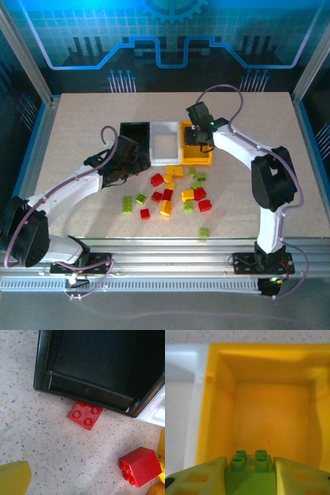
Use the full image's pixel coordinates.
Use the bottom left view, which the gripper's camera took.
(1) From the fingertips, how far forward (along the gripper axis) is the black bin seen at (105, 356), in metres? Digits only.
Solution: 0.155
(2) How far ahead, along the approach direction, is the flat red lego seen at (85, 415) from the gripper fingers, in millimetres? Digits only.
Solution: 94
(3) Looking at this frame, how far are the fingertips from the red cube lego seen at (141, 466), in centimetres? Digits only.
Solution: 10.8
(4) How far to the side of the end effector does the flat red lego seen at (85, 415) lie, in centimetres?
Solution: left: 2.5
